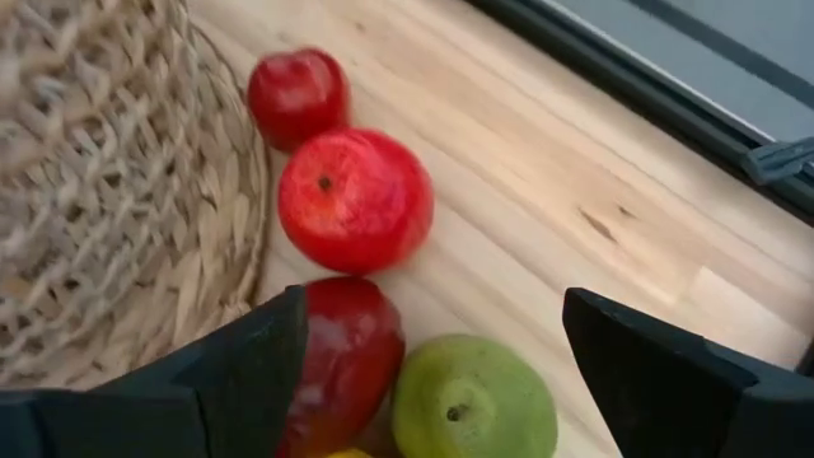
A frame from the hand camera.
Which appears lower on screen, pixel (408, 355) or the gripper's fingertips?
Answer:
pixel (408, 355)
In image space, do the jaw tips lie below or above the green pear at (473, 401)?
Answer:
above
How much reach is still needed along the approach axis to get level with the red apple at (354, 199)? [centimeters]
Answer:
8.9 cm
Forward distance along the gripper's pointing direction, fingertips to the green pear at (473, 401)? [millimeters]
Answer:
30 mm
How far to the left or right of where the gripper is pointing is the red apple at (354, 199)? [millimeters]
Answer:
34 mm left
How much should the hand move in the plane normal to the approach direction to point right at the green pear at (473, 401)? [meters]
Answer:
0.016 m right / 0.061 m down
